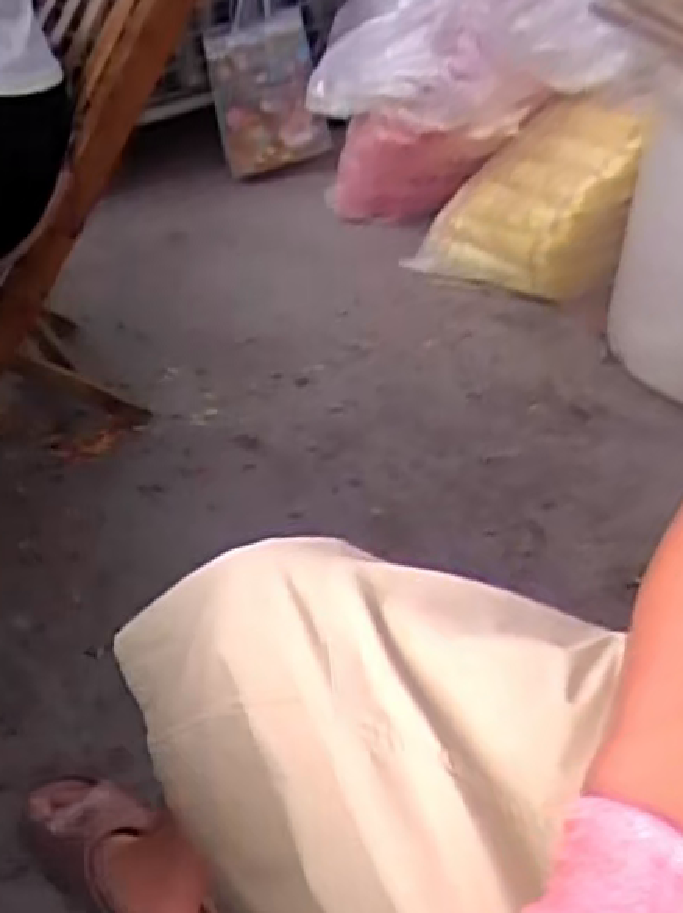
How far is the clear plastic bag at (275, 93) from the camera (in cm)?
176.2
